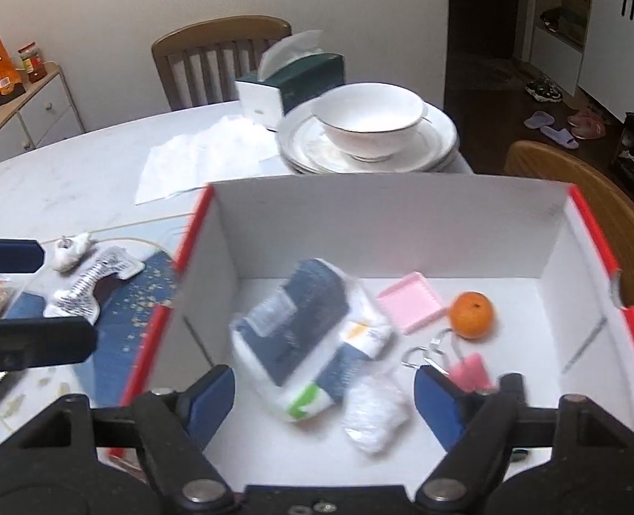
Prompt: What's the camera's distance to point (410, 301)?
Response: The distance from the camera to point (410, 301) comes out to 334 millimetres.

Prompt: For this image, determine the depth of the packets near (83, 287).
Response: The picture puts the packets near (83, 287) at a depth of 366 millimetres.

Prompt: Which sits further from the lens, point (271, 508) or point (105, 144)?
Response: In this photo, of point (105, 144) and point (271, 508), the more distant one is point (105, 144).

Prompt: Verify: point (161, 442) has smaller depth from the camera than point (314, 263). (Y/N)
Response: Y

Prompt: What depth does the camera see point (454, 12) at?
Response: Point (454, 12) appears at a camera distance of 2393 millimetres.

